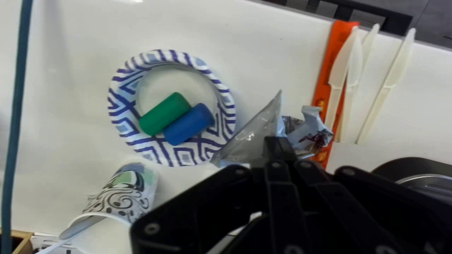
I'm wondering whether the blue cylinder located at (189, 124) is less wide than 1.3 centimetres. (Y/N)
N
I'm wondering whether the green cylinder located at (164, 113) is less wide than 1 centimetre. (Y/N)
N
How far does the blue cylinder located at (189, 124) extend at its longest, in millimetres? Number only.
67
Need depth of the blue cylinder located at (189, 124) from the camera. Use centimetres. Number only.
31.7
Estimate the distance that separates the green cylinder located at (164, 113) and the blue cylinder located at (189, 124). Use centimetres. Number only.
3.2
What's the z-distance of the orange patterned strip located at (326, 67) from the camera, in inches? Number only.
11.6
